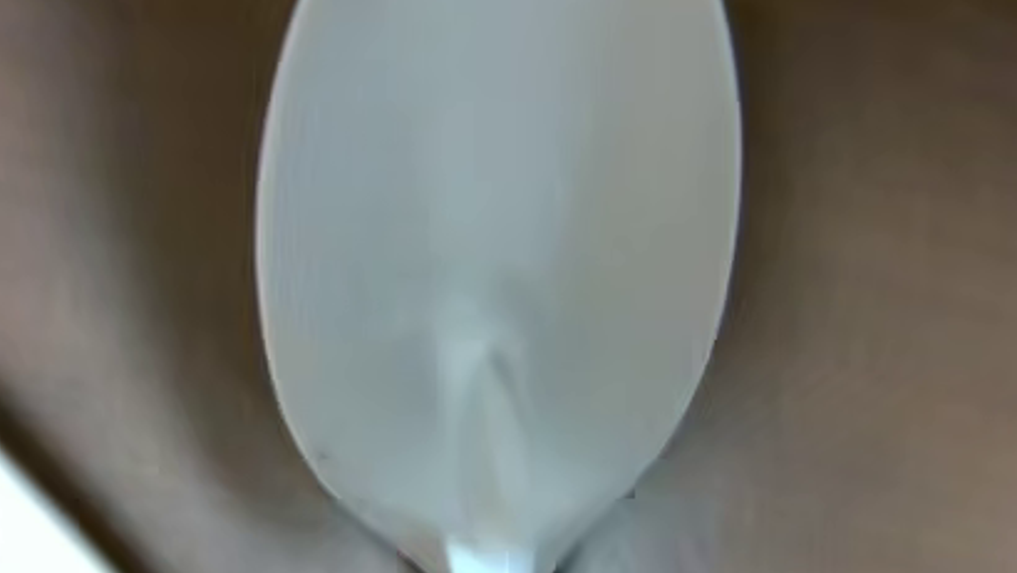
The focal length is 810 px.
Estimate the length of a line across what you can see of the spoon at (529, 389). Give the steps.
Real span ≈ 4.3 cm
Endpoints: (276, 389), (695, 389)
Apparent span = 695 - 276 = 419 px
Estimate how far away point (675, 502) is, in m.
0.096
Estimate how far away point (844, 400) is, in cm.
8.9
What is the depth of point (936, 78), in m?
0.071
